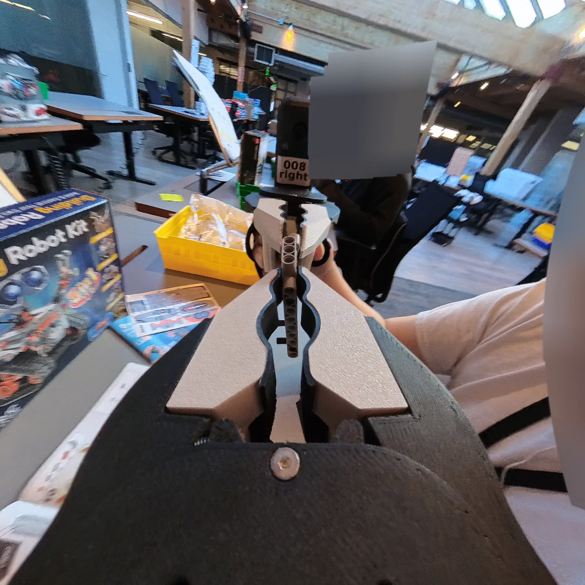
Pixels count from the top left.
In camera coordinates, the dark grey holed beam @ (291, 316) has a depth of 136 millimeters.
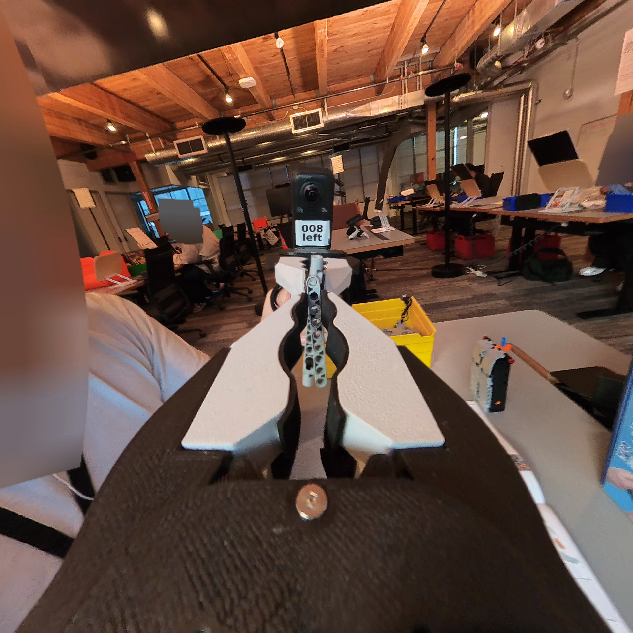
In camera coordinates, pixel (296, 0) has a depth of 2052 millimeters.
